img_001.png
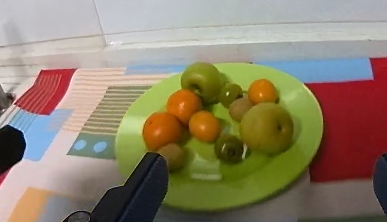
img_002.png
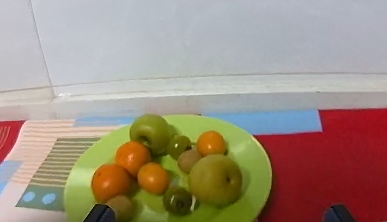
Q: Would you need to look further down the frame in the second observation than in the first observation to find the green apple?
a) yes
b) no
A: a)
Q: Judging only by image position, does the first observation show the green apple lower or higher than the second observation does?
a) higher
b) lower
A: a)
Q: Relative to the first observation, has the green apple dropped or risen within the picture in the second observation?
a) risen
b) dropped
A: b)
